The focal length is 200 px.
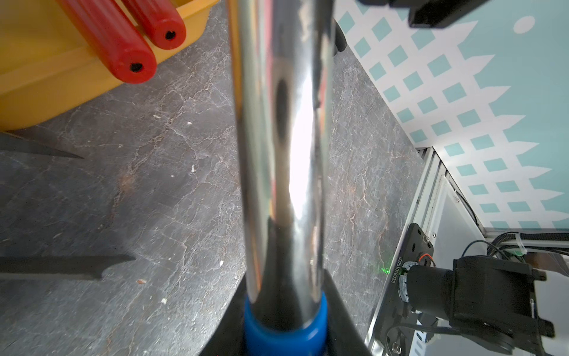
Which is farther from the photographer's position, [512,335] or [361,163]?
[361,163]

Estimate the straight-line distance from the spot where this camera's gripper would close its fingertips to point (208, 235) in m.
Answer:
0.134

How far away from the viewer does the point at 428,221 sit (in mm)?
412

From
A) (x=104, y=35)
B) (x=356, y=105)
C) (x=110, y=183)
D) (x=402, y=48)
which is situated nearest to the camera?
(x=104, y=35)

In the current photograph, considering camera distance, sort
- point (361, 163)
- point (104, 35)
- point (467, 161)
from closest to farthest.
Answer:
point (104, 35), point (361, 163), point (467, 161)

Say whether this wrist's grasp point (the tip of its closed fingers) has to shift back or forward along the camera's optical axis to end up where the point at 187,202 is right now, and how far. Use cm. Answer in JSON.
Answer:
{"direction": "forward", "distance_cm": 10.5}

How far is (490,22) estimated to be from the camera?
31.4 centimetres

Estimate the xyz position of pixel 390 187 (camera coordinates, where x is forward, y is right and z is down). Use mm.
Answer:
(374, 196, 25)

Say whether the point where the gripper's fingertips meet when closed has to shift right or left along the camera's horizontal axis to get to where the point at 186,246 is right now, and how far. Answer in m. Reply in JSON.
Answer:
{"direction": "left", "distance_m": 0.096}

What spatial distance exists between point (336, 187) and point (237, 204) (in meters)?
0.156

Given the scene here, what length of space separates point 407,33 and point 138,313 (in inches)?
21.77

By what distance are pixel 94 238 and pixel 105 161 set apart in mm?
61

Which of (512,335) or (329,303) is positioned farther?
(512,335)

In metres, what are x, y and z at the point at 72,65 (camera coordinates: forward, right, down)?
(0.116, -0.125, -0.059)

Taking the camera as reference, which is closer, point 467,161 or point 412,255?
point 412,255

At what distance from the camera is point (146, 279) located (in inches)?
6.74

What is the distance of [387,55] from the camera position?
0.427m

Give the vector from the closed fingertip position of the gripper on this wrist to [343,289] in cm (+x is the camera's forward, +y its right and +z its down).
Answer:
(17.5, 7.7, 9.7)

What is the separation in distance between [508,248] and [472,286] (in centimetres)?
38.3

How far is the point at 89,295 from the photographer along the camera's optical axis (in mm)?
153

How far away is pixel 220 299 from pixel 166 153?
14.6cm

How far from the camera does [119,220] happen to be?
0.560 ft

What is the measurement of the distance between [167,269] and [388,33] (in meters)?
0.518

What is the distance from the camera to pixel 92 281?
0.155 meters

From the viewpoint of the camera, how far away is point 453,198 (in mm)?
475

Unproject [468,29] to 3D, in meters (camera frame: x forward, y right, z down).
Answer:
(0.332, 0.305, -0.226)

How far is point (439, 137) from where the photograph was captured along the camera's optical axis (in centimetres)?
46.3
